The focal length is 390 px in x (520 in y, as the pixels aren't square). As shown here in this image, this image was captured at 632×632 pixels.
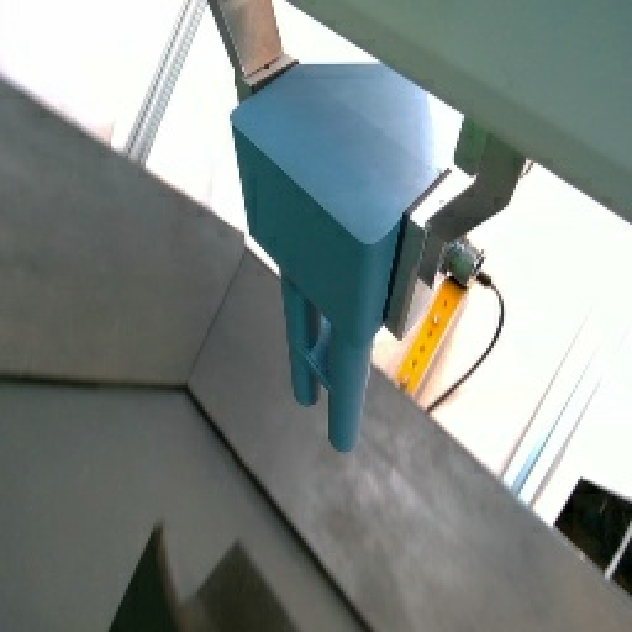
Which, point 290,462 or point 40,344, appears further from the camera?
point 290,462

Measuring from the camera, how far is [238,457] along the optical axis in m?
0.456

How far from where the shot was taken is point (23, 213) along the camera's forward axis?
351 mm

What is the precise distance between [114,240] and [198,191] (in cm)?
46.0

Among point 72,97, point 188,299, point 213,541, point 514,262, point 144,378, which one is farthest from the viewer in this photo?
point 72,97

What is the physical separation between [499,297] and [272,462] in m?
0.342

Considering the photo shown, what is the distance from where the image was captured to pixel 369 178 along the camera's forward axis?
0.119m

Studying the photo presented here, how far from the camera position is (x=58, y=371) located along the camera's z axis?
1.187 feet

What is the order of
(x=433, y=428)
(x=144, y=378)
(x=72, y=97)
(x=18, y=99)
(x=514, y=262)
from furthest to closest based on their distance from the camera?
(x=72, y=97), (x=514, y=262), (x=433, y=428), (x=144, y=378), (x=18, y=99)

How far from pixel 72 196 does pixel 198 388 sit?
219 millimetres

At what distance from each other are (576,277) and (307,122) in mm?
536

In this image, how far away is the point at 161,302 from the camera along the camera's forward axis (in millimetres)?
482

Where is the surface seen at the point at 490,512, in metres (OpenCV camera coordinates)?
(0.203, 0.162, 0.428)

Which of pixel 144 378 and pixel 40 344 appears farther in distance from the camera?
pixel 144 378

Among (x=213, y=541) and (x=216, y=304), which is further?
(x=216, y=304)

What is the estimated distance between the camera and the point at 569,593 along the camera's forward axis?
38.8cm

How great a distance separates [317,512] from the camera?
0.420m

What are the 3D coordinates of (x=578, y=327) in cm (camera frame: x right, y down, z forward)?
(35.9, 0.8, 50.8)

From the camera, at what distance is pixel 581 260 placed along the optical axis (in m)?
0.519

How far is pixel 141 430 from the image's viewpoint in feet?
1.290

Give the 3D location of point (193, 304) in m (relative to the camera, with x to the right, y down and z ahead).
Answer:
(-0.158, -0.014, 0.531)

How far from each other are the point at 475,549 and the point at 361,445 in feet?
0.475
